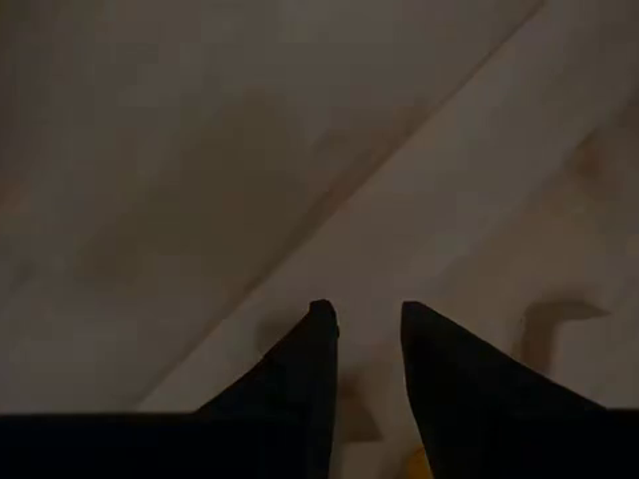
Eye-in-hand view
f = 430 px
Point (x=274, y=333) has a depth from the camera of 151 mm.
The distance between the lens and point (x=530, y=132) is 149 mm.
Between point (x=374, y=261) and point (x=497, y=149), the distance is 58 mm.
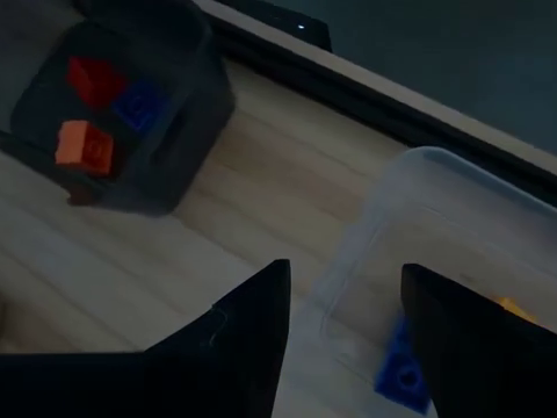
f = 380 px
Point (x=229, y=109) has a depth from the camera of 290 mm.
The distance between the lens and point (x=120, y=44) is 337 mm.
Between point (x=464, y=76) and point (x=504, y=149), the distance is 1049 mm.
